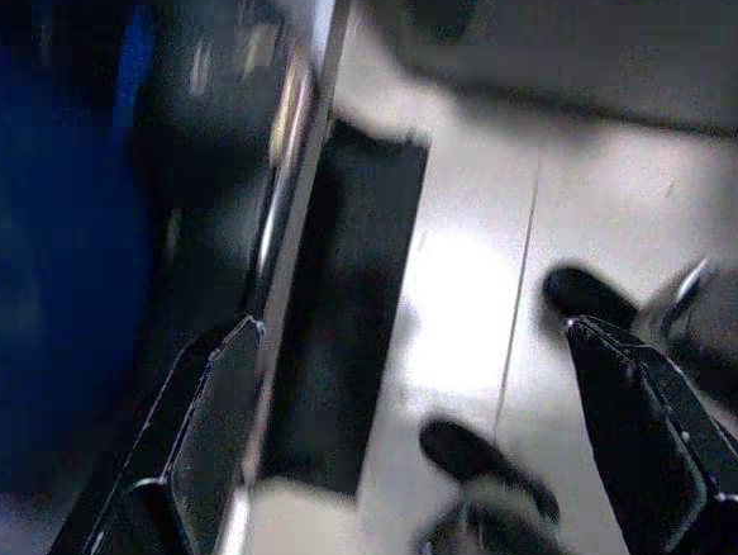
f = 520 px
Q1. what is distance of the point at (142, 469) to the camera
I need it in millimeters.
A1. 69

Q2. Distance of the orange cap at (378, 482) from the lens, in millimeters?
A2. not visible

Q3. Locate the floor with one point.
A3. (466, 283)

